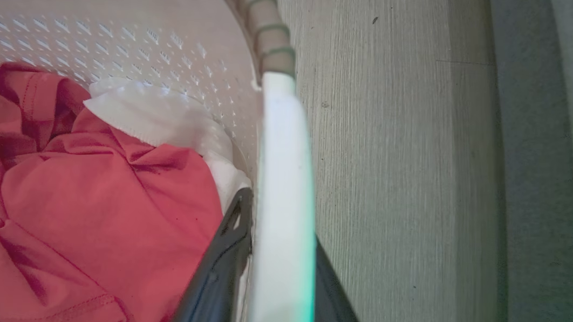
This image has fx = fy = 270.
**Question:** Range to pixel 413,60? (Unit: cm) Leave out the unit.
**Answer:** 24.6

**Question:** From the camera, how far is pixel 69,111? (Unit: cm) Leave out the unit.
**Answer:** 17.3

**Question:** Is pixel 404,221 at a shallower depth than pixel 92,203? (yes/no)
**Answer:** No

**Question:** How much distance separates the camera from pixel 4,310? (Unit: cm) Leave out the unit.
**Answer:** 12.1

